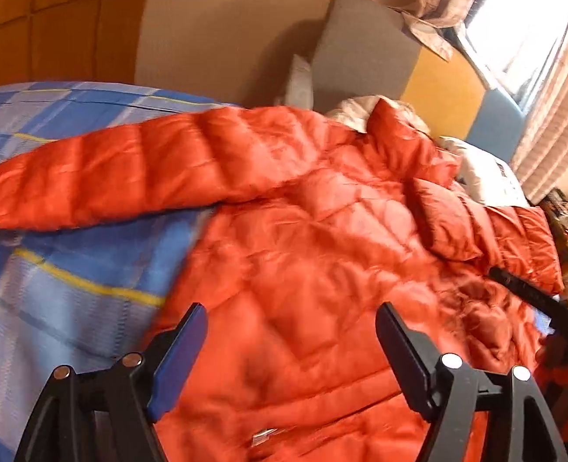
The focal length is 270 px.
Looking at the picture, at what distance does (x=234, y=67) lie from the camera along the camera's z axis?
1.219 metres

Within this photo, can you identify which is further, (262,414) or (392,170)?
(392,170)

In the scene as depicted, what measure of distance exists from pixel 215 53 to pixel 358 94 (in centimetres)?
80.3

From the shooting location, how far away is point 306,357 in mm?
166

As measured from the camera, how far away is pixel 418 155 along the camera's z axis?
1.266 ft

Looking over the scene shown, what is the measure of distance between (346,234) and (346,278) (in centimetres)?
4.4

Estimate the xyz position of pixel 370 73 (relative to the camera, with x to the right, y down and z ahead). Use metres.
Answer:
(0.330, -0.609, 0.874)

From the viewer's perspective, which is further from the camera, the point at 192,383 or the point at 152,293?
the point at 152,293

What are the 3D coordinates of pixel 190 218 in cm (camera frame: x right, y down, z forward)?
(-8.1, -1.1, 22.3)

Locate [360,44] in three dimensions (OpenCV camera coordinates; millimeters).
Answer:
(283, -707, 816)

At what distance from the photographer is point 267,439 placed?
121mm

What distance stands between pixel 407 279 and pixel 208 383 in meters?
0.202

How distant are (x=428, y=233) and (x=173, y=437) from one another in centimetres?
32.9

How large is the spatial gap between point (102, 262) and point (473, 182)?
3.209 ft

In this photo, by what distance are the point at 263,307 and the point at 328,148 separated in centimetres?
25.3

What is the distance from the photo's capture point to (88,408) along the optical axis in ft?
0.153

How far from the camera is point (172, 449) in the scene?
3.61 inches

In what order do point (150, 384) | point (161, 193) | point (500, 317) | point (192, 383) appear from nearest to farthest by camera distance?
point (150, 384)
point (192, 383)
point (161, 193)
point (500, 317)

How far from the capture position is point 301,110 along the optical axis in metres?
0.376

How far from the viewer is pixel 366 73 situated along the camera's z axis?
876 millimetres

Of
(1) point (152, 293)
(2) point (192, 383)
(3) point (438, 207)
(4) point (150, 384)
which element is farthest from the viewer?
(3) point (438, 207)

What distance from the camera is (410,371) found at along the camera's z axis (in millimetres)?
67

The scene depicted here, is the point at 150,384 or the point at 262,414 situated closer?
the point at 150,384
